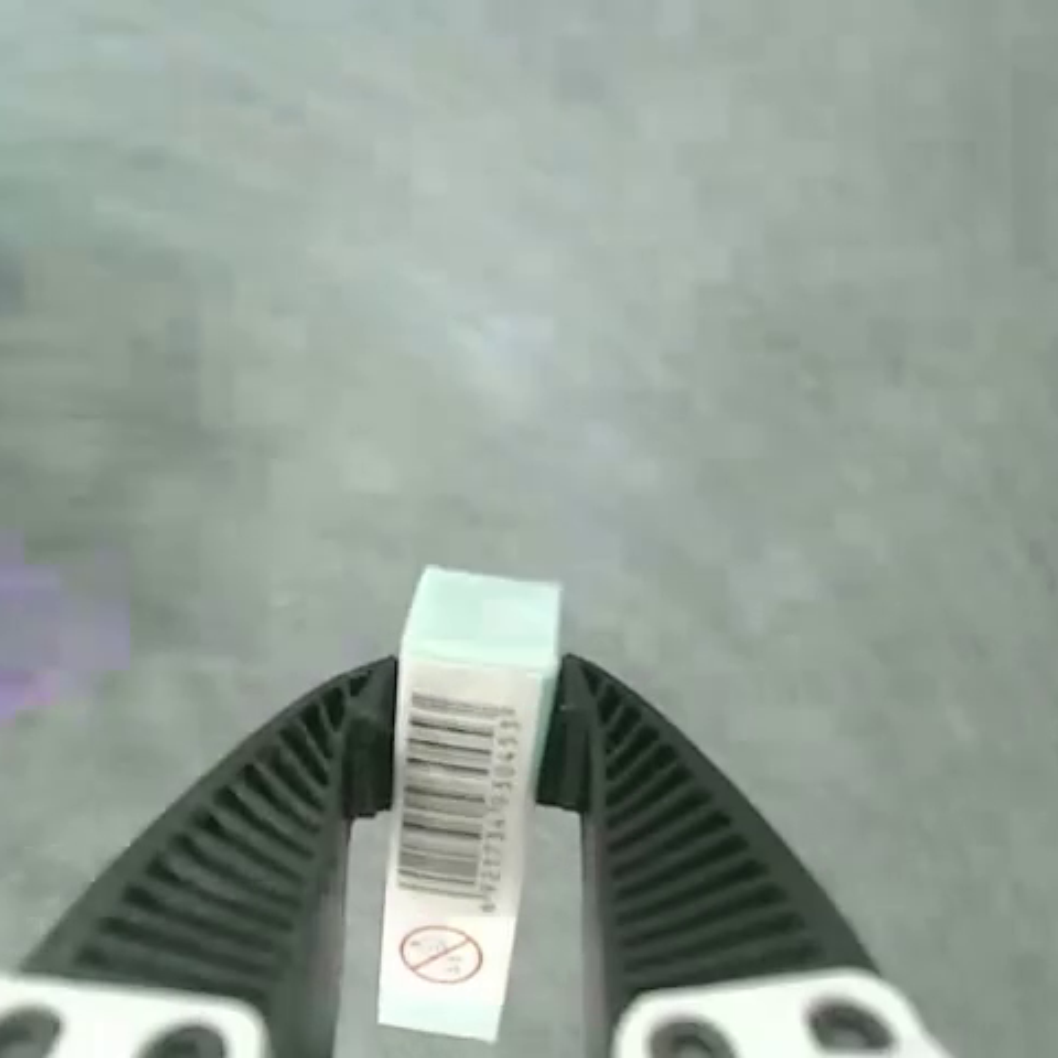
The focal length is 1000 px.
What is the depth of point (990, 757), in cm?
23.0
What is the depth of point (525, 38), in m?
0.243
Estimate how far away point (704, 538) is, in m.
0.240
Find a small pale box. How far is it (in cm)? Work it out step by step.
Location: (463, 816)
Opposite edges: (393, 795), (526, 814)
Size in pixels = sqrt((526 - 393)^2 + (814 - 795)^2) = 134 px
Actual size: about 1.7 cm
Depth = focal length * actual size / size in pixels = 1000 * 1.7 / 134 = 12.7 cm
